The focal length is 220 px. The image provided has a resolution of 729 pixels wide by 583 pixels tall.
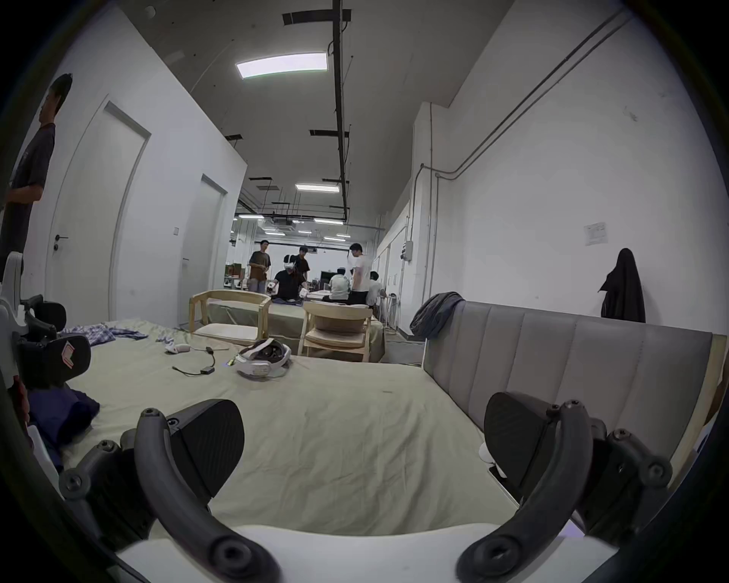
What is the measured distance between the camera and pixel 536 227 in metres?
1.637

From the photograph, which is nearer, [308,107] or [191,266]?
[191,266]

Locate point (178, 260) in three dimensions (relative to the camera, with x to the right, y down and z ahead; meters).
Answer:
(-2.572, -0.441, 2.248)

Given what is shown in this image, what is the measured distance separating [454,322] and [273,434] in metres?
0.717

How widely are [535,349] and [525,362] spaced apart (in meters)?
0.045

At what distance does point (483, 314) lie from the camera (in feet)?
2.021

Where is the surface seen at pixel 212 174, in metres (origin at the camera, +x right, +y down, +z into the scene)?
(-2.394, -1.860, 2.506)

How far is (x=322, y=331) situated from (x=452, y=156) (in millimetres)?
4209

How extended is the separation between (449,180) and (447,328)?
390.1 centimetres

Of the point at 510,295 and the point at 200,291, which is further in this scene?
the point at 200,291

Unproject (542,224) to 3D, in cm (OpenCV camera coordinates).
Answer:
(171.0, -65.5, 154.3)

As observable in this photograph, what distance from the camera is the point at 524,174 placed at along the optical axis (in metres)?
1.717

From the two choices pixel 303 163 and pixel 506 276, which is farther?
pixel 303 163

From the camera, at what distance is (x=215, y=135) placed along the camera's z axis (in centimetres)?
220.8

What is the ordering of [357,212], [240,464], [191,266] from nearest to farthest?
1. [240,464]
2. [191,266]
3. [357,212]

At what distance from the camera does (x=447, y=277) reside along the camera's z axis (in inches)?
146.16

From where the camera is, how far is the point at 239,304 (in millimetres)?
2133

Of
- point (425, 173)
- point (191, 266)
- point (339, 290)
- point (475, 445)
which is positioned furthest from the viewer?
point (339, 290)

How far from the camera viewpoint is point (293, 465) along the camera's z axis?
0.334 metres

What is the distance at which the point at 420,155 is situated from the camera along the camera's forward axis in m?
3.878

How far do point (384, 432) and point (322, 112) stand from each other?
6.208 metres

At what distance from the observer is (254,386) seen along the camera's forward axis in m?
0.639

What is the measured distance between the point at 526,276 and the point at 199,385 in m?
2.568
